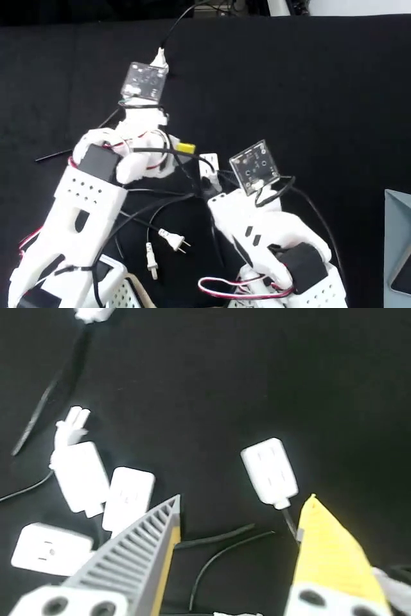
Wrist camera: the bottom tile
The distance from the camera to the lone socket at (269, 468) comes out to 9.5 inches.
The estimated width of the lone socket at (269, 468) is 1.4 inches.
